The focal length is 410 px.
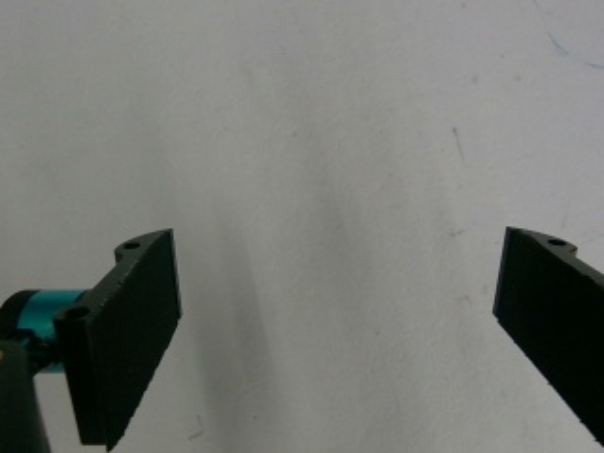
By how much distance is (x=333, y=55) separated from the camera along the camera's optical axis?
17.5 centimetres

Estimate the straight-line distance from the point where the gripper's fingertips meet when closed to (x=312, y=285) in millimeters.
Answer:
51

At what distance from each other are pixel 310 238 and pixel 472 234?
0.230 feet

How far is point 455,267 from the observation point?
172 mm

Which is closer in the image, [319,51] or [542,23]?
[319,51]

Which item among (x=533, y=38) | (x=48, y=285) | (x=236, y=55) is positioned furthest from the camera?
(x=533, y=38)

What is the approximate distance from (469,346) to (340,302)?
0.057 m

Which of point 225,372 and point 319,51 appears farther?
point 319,51

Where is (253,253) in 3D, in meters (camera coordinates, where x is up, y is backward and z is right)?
(-0.011, -0.159, -0.019)

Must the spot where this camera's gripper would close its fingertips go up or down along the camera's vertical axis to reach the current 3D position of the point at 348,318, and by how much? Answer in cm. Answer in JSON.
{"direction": "down", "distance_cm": 3.0}

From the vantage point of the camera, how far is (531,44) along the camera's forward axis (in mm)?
192

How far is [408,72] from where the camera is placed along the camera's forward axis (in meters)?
0.180

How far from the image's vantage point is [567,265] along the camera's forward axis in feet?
0.258

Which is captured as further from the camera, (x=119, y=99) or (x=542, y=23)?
(x=542, y=23)

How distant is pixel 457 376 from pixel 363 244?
0.066m

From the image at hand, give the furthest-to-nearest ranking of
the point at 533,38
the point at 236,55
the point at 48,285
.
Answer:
the point at 533,38, the point at 236,55, the point at 48,285

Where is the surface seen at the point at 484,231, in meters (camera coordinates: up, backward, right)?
(-0.002, -0.176, 0.078)

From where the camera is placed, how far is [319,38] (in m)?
0.175

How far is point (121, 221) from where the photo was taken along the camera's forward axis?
0.152 m

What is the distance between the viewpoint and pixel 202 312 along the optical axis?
153mm

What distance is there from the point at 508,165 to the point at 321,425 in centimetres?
13.5

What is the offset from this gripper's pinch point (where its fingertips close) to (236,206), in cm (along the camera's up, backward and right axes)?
(1.4, -4.8, -3.2)

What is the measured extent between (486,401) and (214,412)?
0.108m

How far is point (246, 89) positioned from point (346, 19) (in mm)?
55

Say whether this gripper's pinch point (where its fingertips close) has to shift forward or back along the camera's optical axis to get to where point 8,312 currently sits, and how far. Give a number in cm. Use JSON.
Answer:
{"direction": "back", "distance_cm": 4.1}

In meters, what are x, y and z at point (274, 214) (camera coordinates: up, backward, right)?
(0.005, -0.162, -0.011)

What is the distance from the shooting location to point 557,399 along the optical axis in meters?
0.172
